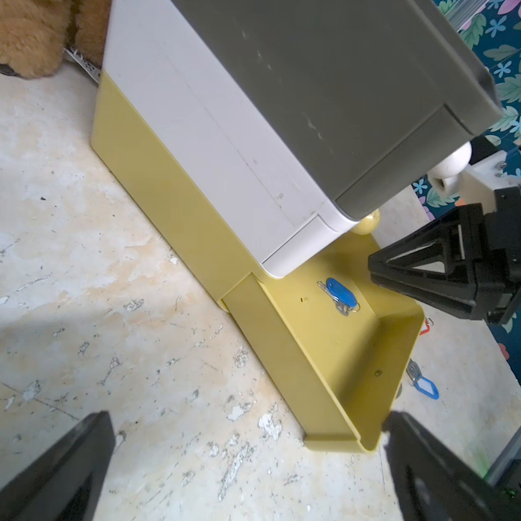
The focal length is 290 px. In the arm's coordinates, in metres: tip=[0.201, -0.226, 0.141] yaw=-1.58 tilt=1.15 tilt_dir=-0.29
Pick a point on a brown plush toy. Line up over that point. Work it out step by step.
Brown plush toy: at (16, 33)
Going straight down, the gripper lands at: (145, 449)
Offset right in the picture ≈ -0.163 m
Offset up in the picture ≈ 0.249 m
Picture right, in the arm's axes = (cos(yaw), sin(yaw)) = (cos(-1.58), sin(-1.58)) = (-0.009, -1.000)
Picture up, in the arm's axes = (-sin(yaw), cos(yaw)) = (1.000, -0.009)
Move = offset right * picture right + offset up * picture up = -0.163 * (-0.009, -1.000) + 0.249 * (1.000, -0.009) = (0.250, 0.161) m
New position = tip + move = (0.201, -0.226) + (0.250, 0.161) = (0.451, -0.065) m
Distance to move = sqrt(0.250^2 + 0.161^2) = 0.297 m
Lined up to begin with (within 0.02 m)? 0.297 >= 0.02, so no
